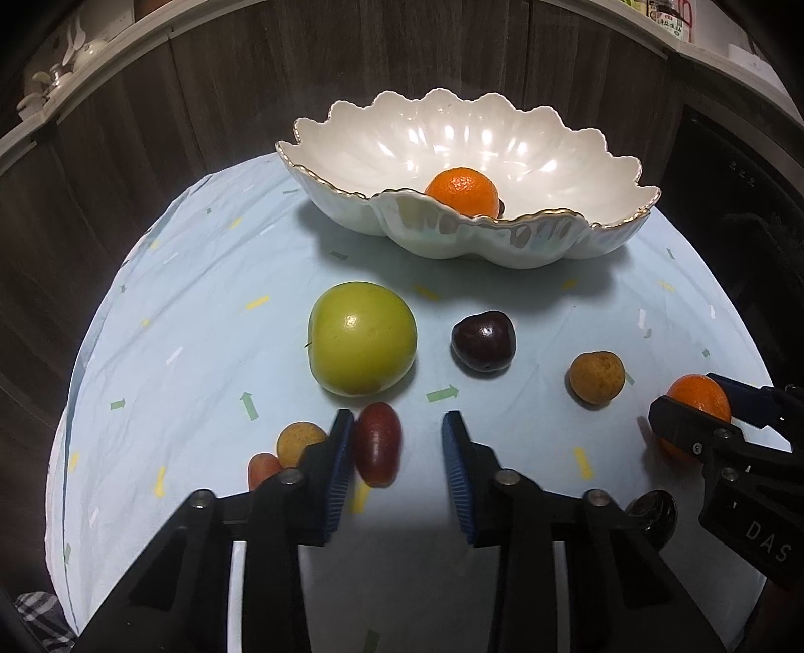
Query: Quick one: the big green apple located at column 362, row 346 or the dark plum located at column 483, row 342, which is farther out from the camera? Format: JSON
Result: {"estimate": "dark plum"}
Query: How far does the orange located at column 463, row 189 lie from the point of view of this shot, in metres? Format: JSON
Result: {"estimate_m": 0.159}
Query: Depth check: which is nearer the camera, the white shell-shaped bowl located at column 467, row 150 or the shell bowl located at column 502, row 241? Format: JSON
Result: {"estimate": "shell bowl"}
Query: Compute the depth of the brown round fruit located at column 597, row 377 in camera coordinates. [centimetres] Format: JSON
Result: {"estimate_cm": 11.7}
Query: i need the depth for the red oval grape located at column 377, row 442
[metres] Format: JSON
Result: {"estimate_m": 0.108}
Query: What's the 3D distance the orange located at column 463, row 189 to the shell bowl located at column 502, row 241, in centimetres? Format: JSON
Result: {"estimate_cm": 5.3}
